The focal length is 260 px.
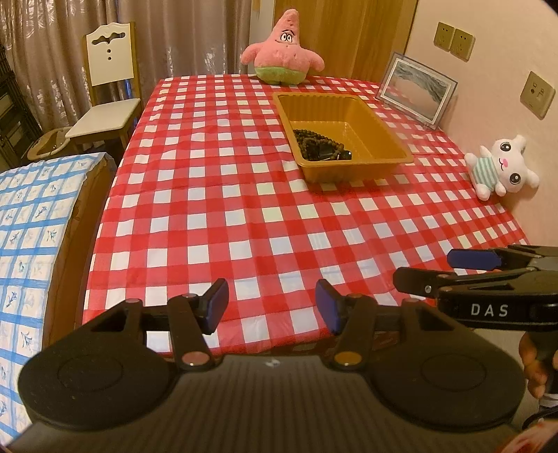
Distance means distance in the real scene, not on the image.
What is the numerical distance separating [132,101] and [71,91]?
1.828 ft

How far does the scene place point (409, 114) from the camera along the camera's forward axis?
645 mm

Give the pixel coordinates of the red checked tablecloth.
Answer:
[244,209]

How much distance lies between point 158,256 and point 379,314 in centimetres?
28.9

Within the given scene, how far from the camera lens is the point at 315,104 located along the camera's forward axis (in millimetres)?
540

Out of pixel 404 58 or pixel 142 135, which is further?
pixel 404 58

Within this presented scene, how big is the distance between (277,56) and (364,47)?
13.99 inches

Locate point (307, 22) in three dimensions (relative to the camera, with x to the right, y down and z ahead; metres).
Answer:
(0.110, -0.620, 0.634)

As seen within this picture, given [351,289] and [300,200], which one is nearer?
[351,289]

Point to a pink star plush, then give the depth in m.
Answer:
[284, 52], 0.609 m

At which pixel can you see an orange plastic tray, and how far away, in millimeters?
(384, 132), 453 millimeters

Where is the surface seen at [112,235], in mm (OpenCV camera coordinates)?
(-227, 20, 319)

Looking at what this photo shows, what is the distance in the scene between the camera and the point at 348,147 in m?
0.506

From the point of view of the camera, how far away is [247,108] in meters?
0.585

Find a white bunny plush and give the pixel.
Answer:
[502, 167]

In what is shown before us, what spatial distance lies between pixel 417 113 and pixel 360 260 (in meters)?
0.560

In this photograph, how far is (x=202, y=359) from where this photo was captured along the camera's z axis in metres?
0.059

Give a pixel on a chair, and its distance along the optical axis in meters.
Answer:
(110,67), 1.144 meters

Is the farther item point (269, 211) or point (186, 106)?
point (186, 106)

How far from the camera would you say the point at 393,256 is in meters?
0.341

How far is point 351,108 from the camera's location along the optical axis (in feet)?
1.805

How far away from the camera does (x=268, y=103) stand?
615mm
